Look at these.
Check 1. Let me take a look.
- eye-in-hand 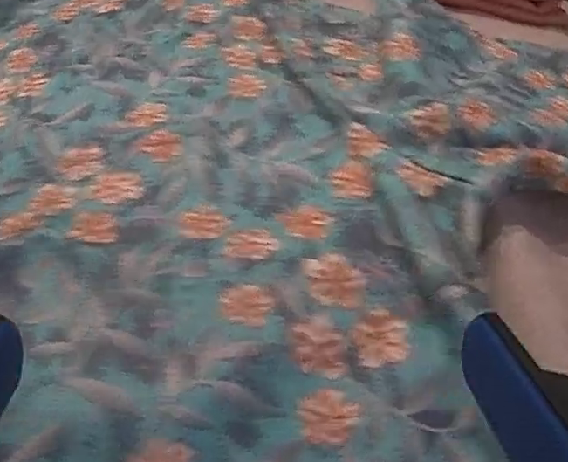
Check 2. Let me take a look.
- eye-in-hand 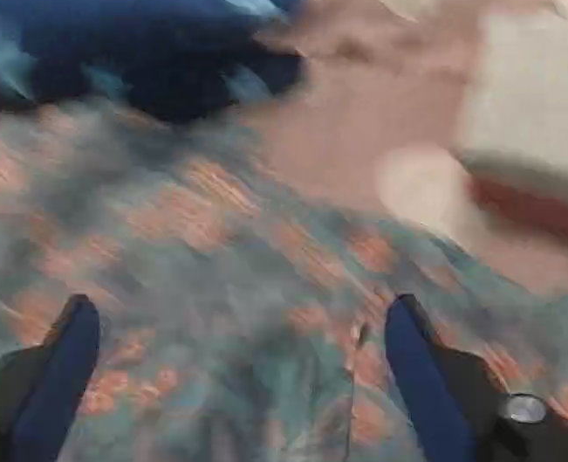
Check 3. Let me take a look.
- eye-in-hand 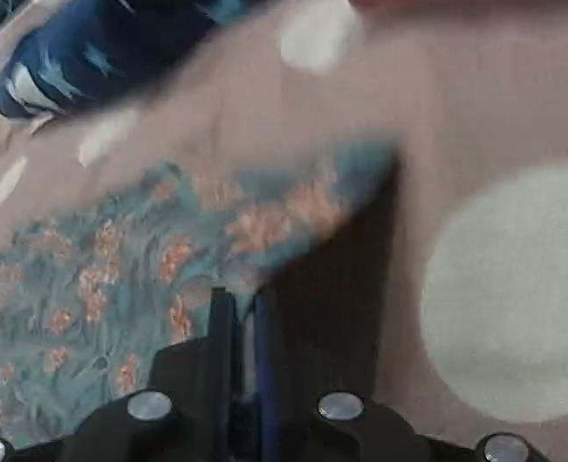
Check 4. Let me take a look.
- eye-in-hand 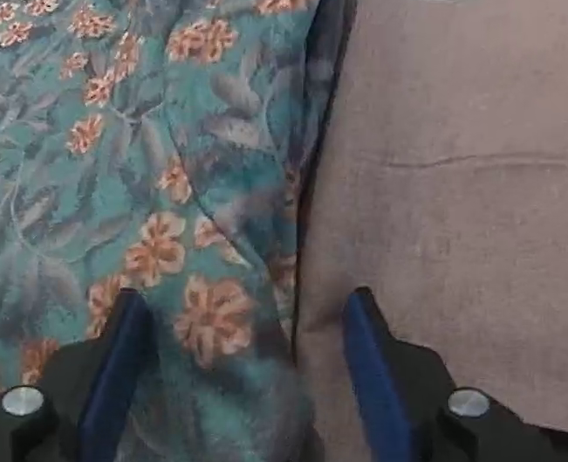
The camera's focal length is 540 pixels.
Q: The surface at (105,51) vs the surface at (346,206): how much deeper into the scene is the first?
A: 5.5 cm
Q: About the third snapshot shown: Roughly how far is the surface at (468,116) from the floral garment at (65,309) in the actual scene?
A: 22.1 cm
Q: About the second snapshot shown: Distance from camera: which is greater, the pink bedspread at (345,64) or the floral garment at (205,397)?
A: the pink bedspread
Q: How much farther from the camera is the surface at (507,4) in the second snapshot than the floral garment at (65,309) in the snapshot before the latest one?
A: 20.4 cm
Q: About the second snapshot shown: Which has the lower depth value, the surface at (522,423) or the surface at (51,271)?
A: the surface at (522,423)
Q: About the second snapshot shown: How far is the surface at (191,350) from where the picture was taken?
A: 22.6 cm
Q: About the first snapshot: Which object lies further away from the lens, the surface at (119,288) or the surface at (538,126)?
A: the surface at (538,126)
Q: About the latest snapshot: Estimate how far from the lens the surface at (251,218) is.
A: 12.8 cm
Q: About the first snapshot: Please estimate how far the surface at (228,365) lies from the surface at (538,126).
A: 17.6 cm
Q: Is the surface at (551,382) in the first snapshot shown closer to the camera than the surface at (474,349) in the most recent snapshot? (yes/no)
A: yes
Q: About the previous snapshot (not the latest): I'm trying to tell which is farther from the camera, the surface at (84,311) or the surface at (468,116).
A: the surface at (84,311)
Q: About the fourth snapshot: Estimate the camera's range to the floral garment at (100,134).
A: 16.3 cm
